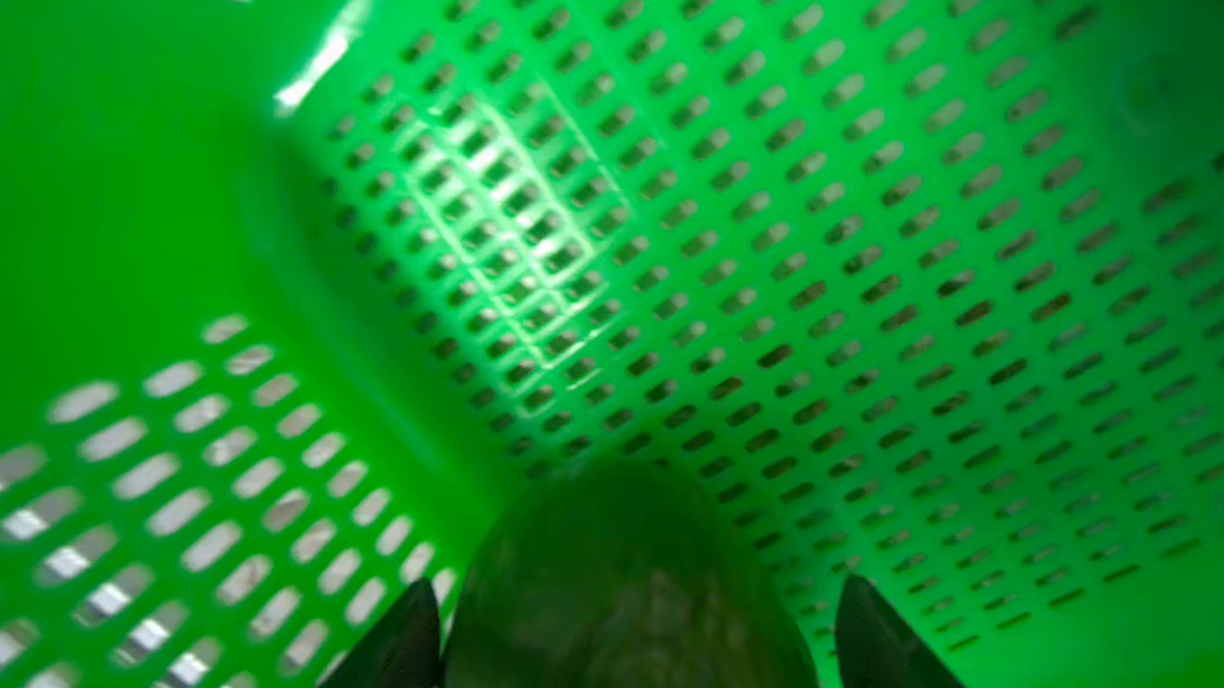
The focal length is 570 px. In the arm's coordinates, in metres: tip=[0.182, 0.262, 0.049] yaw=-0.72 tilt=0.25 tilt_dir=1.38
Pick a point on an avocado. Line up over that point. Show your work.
Avocado: at (629, 669)
Spot straight below the gripper: (642, 610)
Offset right in the picture ≈ 0.000 m
Offset up in the picture ≈ 0.005 m (as if seen from straight overhead; perspective puts the point's pixel below the landing spot)
Picture right, in the arm's axes = (cos(yaw), sin(yaw)) = (cos(-0.72), sin(-0.72)) = (0.752, -0.659)
Picture up, in the arm's axes = (-sin(yaw), cos(yaw)) = (0.659, 0.752)
Move = offset right · picture right + offset up · picture up = 0.000 · (0.752, -0.659) + 0.005 · (0.659, 0.752) = (0.003, 0.004) m
Target = tip + move = (0.182, 0.262) + (0.003, 0.004) = (0.185, 0.266) m
Distance to move = √(0.003² + 0.004²) = 0.005 m
Already lined up (within 0.02 m)? 0.005 < 0.02, so yes
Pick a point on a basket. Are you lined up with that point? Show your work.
Basket: at (894, 222)
Spot straight below the gripper: (642, 610)
Offset right in the picture ≈ 0.046 m
Offset up in the picture ≈ 0.056 m
Picture right, in the arm's axes = (cos(yaw), sin(yaw)) = (cos(-0.72), sin(-0.72)) = (0.752, -0.659)
Picture up, in the arm's axes = (-sin(yaw), cos(yaw)) = (0.659, 0.752)
Move = offset right · picture right + offset up · picture up = 0.046 · (0.752, -0.659) + 0.056 · (0.659, 0.752) = (0.071, 0.012) m
Target = tip + move = (0.182, 0.262) + (0.071, 0.012) = (0.253, 0.274) m
Distance to move = √(0.071² + 0.012²) = 0.072 m
Lined up (within 0.02 m)? 0.072 ≥ 0.02, so no
